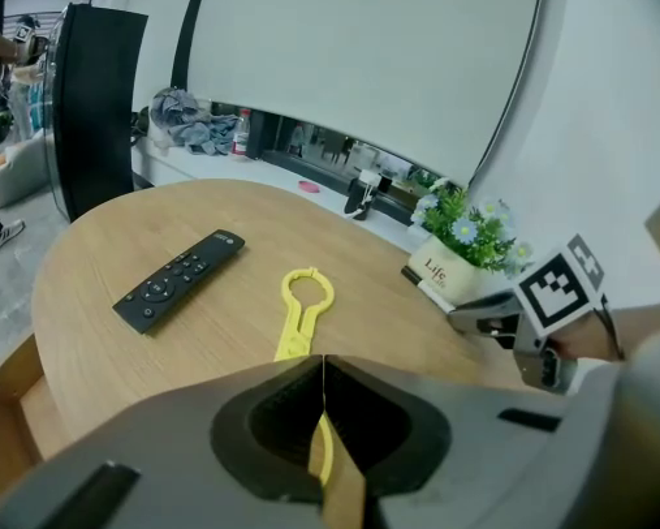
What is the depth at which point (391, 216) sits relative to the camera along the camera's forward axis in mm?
813

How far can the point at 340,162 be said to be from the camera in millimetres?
987

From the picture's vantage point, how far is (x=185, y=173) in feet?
2.51

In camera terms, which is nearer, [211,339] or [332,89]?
[211,339]

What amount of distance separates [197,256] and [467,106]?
29.34 inches

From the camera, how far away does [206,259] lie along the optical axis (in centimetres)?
18.5

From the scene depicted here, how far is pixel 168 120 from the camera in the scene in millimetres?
624

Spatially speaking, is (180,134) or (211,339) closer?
(211,339)

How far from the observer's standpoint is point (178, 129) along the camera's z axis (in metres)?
0.66

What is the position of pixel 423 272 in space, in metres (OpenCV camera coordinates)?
(0.162, 0.015, 0.323)

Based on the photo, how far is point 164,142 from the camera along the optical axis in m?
0.68

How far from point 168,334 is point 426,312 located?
31.2 cm

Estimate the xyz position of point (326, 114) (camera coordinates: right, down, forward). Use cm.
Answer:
(-0.9, -54.8, 60.1)

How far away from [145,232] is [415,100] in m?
0.74

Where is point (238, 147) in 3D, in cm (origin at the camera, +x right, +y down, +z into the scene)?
(-39.8, -51.3, 72.7)

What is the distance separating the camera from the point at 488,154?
17.69 inches

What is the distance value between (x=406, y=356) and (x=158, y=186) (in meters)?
0.50

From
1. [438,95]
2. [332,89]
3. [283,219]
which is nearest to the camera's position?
[283,219]

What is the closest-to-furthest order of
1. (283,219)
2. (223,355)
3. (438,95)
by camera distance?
1. (223,355)
2. (283,219)
3. (438,95)

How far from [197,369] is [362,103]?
77.1cm

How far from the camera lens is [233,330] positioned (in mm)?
159

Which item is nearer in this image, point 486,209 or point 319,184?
point 486,209

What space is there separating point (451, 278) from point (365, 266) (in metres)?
0.14
